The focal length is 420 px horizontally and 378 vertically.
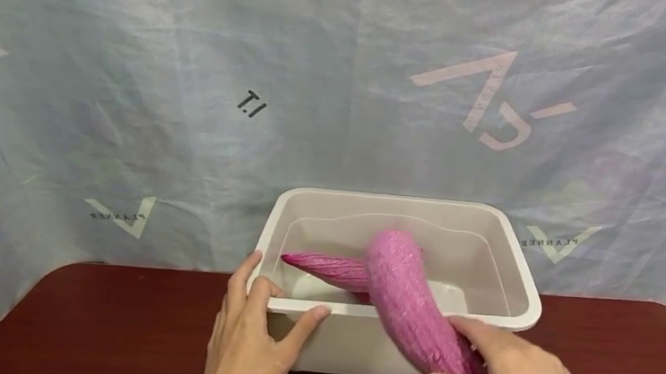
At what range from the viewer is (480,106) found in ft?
1.53

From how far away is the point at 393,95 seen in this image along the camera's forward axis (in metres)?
0.48

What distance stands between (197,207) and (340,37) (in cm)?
34.0

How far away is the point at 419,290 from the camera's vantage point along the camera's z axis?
349 mm

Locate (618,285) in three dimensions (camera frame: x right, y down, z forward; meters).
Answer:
(0.463, 0.179, 0.652)

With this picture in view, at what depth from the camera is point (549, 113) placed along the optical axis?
462 mm

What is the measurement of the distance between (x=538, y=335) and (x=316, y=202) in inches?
15.68

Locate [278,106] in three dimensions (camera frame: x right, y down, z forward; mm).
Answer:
(-65, -110, 525)

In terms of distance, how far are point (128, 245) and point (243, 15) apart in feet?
1.39

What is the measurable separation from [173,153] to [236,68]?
14.4cm

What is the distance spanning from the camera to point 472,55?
0.43 meters

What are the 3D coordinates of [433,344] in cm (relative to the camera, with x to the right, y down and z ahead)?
(7.9, 13.7, 33.2)

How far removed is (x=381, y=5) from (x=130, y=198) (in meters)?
0.43

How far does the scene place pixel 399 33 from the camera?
1.365 feet

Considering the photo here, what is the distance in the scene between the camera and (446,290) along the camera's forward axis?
0.67m

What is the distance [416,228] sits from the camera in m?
0.64

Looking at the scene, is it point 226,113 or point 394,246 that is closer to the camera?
point 394,246

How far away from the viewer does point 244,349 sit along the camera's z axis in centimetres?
40.1

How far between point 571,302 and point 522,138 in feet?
1.25
